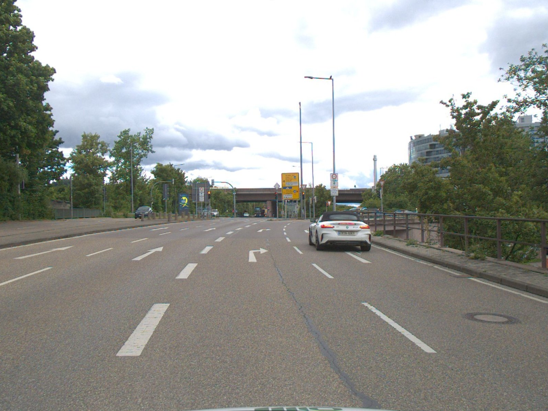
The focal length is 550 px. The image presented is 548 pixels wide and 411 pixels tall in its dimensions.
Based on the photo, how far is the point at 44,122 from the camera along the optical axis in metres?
37.6

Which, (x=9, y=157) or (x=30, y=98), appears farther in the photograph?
(x=9, y=157)

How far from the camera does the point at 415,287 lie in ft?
34.9

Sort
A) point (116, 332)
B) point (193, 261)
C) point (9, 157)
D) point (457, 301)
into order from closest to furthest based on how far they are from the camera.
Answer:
1. point (116, 332)
2. point (457, 301)
3. point (193, 261)
4. point (9, 157)

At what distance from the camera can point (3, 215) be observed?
138 feet

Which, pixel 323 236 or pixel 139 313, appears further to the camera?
pixel 323 236

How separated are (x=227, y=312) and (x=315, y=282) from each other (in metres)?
3.53

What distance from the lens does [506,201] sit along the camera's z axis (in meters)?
20.5

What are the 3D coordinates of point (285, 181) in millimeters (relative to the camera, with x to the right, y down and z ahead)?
(1420, -2936, 70159)

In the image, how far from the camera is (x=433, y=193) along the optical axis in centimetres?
2080

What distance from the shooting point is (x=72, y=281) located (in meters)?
11.0

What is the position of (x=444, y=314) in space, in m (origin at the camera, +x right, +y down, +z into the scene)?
(2.44, 1.48, 7.96)

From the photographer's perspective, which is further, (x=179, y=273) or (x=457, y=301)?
(x=179, y=273)

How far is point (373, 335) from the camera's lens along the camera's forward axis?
21.6 feet

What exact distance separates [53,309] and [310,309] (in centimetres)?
375

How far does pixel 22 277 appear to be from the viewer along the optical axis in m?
11.4

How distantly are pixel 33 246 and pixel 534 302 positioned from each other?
16.7m

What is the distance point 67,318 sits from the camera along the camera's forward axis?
739cm

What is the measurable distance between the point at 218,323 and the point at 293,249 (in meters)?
12.3

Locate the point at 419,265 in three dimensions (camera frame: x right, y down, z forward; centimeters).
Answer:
(382, 150, 1457)

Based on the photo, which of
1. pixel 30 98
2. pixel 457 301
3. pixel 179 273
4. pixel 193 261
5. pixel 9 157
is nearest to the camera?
pixel 457 301

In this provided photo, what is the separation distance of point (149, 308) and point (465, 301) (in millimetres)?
5030

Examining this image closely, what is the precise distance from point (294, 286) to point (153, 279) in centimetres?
298
